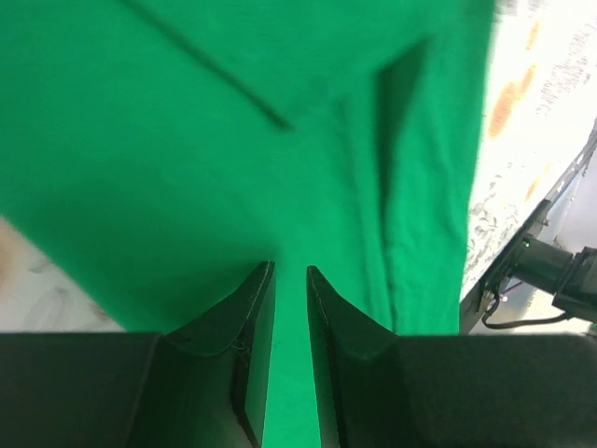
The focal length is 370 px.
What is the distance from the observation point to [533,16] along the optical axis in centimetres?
25.2

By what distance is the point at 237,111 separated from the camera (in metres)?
0.124

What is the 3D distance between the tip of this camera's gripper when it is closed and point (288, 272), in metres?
0.026

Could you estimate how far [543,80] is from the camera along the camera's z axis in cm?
32.2

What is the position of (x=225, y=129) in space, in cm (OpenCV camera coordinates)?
(-2.2, -3.3, 12.3)

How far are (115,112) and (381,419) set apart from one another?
0.098m

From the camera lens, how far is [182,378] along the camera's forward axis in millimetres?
40

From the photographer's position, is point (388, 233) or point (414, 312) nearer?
point (388, 233)

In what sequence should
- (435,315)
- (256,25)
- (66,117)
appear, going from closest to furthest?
1. (66,117)
2. (256,25)
3. (435,315)

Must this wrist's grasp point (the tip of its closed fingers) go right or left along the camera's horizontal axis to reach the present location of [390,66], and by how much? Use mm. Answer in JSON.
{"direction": "right", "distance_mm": 47}

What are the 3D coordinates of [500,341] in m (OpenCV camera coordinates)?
(0.019, 0.010, 0.033)

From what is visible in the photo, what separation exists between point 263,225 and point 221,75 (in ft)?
0.201

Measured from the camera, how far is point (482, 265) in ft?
1.430

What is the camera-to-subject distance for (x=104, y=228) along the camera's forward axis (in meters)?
0.108

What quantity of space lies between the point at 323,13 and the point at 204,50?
0.158 feet

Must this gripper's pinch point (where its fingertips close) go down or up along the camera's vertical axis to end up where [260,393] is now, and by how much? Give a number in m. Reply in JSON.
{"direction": "down", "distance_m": 0.025}

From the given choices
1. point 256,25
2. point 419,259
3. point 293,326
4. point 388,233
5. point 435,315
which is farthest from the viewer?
point 435,315

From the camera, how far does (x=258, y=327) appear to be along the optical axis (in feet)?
0.287

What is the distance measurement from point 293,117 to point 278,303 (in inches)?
3.55

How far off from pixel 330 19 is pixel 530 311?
0.777 m

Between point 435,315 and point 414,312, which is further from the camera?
point 435,315

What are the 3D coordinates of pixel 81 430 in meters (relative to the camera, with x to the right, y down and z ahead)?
(-0.016, 0.016, 0.028)

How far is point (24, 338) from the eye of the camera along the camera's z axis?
3.3cm

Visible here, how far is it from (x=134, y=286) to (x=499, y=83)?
273 millimetres

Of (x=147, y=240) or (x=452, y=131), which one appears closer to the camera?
(x=147, y=240)

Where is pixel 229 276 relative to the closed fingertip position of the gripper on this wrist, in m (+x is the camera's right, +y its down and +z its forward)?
(-0.024, 0.002, 0.000)

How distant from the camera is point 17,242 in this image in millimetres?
93
